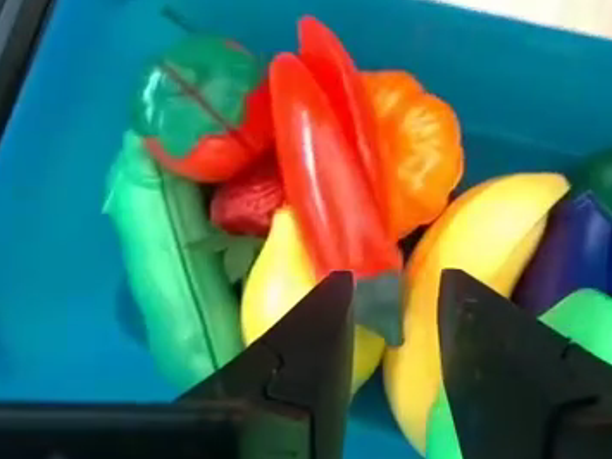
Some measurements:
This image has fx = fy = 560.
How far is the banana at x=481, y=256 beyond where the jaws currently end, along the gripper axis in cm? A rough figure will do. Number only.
3
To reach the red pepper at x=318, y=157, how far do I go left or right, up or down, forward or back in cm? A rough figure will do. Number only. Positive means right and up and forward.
[-2, 2, 3]
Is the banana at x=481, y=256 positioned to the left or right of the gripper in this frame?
right
